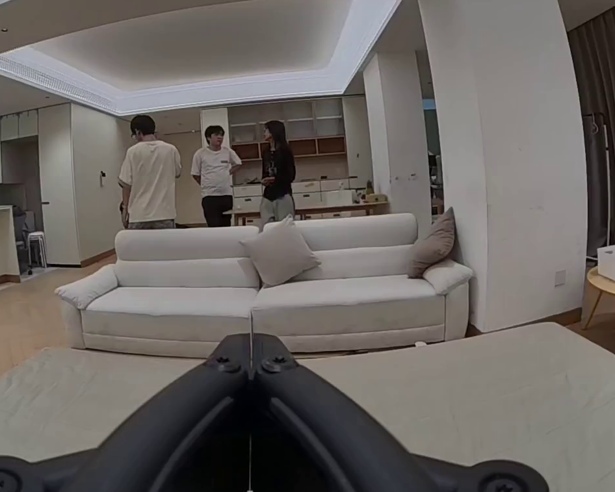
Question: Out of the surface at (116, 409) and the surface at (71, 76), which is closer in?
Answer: surface at (116, 409)

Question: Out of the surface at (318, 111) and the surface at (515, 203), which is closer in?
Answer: surface at (515, 203)

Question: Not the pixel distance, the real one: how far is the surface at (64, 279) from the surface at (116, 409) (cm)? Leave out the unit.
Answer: 399

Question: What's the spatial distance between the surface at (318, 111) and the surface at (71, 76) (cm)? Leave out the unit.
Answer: 385

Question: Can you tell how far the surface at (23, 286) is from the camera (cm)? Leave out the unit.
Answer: 355

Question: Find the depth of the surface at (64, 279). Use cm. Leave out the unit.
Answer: 400

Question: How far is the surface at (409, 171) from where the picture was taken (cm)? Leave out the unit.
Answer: 391

